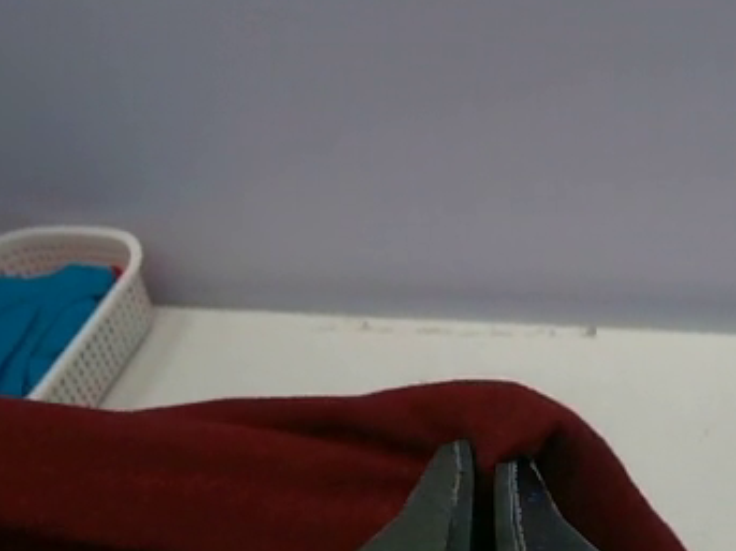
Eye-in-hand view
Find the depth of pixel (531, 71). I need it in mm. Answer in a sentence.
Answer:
Measured from the camera, pixel (531, 71) is 665 mm away.
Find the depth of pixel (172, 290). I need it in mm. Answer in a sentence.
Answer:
Measured from the camera, pixel (172, 290) is 1009 mm away.
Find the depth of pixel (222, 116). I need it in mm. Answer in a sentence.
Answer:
Measured from the camera, pixel (222, 116) is 808 mm away.
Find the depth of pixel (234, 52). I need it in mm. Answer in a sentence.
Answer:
Measured from the camera, pixel (234, 52) is 756 mm away.
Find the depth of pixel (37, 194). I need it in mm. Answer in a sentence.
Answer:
Measured from the camera, pixel (37, 194) is 977 mm away.
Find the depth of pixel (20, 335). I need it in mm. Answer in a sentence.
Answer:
Measured from the camera, pixel (20, 335) is 863 mm away.
